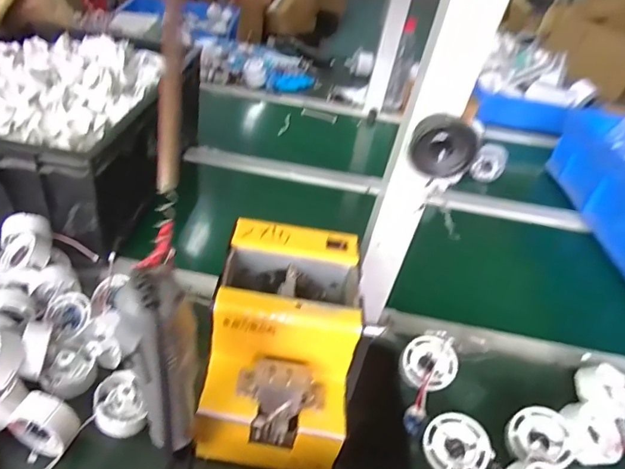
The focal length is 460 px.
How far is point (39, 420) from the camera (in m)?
0.391
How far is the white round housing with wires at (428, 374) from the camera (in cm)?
48.4
